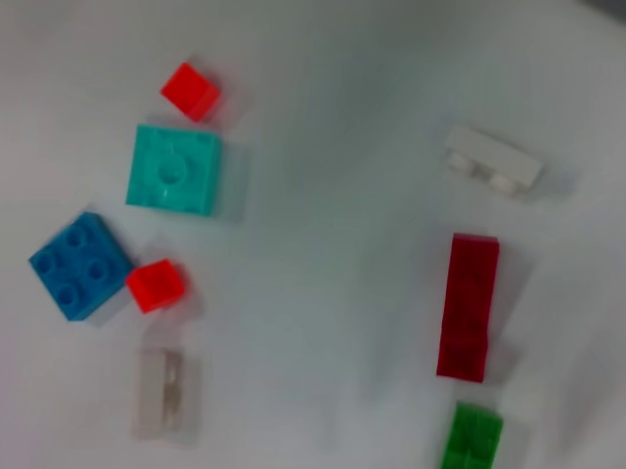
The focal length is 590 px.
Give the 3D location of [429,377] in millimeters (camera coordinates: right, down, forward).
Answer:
(40, 50, 213)

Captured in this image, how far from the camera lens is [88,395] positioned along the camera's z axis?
23.8 centimetres

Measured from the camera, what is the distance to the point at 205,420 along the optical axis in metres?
0.227

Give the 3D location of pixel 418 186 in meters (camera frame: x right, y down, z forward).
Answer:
(0.037, -0.019, 0.219)

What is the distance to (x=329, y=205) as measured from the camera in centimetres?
22.5

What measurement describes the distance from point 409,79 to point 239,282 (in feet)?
0.331

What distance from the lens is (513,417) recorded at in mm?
207

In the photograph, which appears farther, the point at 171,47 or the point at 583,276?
the point at 171,47

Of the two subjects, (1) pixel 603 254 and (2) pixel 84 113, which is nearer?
(1) pixel 603 254

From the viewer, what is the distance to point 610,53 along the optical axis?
0.210 meters

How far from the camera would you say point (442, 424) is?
211 mm

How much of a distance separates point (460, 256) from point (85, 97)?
165 millimetres

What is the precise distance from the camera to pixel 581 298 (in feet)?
0.676

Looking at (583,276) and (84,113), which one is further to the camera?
(84,113)

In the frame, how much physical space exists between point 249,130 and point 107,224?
70mm

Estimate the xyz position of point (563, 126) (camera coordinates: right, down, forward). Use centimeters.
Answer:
(8.7, -4.0, 21.1)

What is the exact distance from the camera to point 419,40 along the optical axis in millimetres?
224

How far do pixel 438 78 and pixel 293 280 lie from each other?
0.305ft

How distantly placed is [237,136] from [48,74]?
0.088m

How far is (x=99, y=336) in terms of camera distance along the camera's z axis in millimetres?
239
